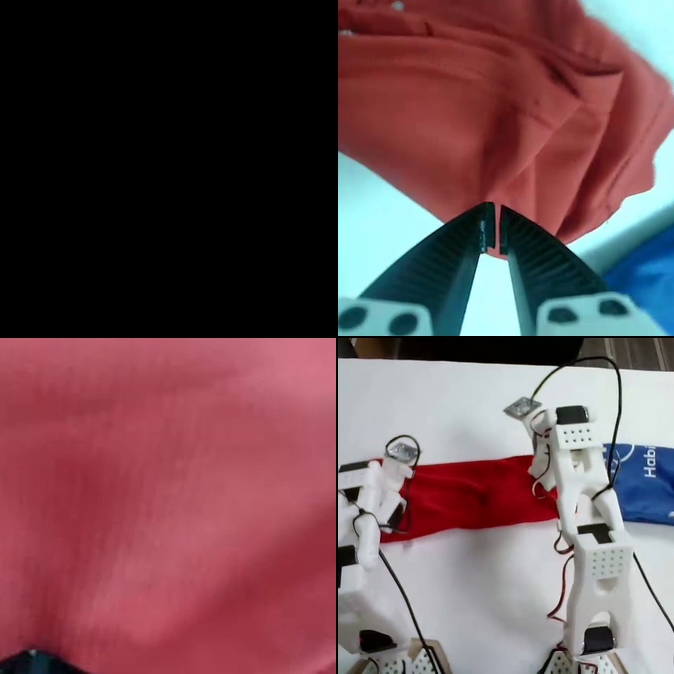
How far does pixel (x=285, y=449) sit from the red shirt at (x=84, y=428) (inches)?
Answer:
1.4
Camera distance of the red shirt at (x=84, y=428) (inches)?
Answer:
4.8
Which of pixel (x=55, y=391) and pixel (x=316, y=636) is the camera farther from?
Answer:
pixel (x=316, y=636)
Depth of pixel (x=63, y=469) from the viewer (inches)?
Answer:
4.8
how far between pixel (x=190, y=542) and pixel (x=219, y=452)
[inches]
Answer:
0.6
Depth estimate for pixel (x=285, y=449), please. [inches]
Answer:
5.3
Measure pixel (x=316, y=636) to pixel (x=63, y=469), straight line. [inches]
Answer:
2.3
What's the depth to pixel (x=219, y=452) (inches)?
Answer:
5.1
